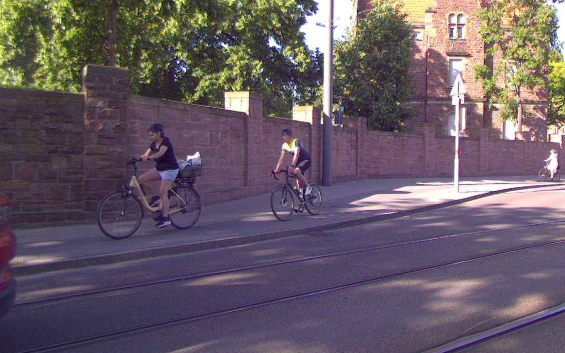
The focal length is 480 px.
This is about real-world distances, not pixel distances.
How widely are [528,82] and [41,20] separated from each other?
33.7 m

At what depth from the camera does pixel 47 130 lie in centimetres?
892

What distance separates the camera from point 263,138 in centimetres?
1398

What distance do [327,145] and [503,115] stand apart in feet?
95.7

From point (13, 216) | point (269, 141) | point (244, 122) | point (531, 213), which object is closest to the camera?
point (13, 216)

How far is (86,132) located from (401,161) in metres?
16.6

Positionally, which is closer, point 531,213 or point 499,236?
point 499,236

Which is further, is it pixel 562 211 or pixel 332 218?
pixel 562 211

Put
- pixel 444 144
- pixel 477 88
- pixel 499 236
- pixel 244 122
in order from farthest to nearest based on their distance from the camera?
pixel 477 88, pixel 444 144, pixel 244 122, pixel 499 236

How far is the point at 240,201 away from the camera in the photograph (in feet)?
38.1

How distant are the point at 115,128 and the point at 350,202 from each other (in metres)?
5.70

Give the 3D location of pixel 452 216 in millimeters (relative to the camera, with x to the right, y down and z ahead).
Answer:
(3841, 872, 10694)

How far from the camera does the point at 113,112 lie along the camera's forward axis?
927 centimetres

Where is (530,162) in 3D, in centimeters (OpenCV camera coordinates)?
(1607, -80, 2995)

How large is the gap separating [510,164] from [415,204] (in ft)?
63.6

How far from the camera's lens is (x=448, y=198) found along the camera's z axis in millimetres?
14142

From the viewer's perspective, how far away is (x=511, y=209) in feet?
39.3

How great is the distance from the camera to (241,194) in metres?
12.9

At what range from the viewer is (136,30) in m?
20.6

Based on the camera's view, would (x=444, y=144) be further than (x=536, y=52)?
No

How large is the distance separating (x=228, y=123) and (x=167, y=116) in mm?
2279

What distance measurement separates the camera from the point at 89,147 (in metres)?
9.16

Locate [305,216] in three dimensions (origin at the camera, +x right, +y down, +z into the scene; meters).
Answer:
(0.50, 0.77, 9.98)
